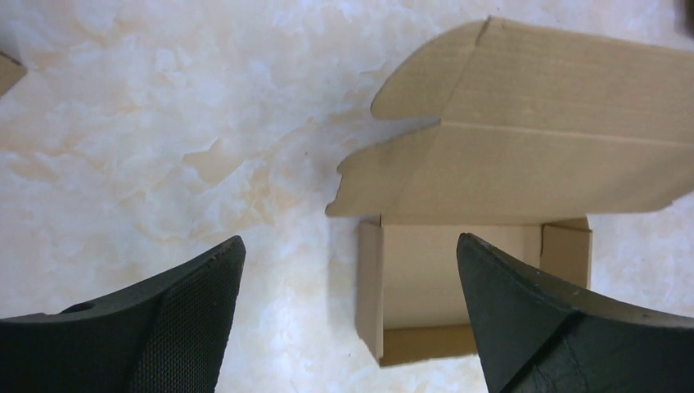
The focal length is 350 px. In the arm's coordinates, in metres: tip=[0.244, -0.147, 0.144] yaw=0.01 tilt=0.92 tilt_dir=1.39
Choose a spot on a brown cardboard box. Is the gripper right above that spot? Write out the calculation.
Brown cardboard box: at (560, 141)
Where the gripper would land: (311, 224)
Gap right in the image ≈ 0.116 m
Gap up in the image ≈ 0.050 m
Image right, in the arm's axes = (cos(yaw), sin(yaw)) = (cos(0.01), sin(0.01)) = (1.000, 0.010)
Image up, in the arm's axes = (-sin(yaw), cos(yaw)) = (-0.010, 1.000)
Move = gap right × image right + gap up × image up = 0.116 × (1.000, 0.010) + 0.050 × (-0.010, 1.000) = (0.116, 0.051) m
Target = tip + move = (0.244, -0.147) + (0.116, 0.051) = (0.360, -0.096) m
Length of the move = √(0.116² + 0.051²) = 0.127 m
Lined up (within 0.02 m)? 0.127 ≥ 0.02, so no
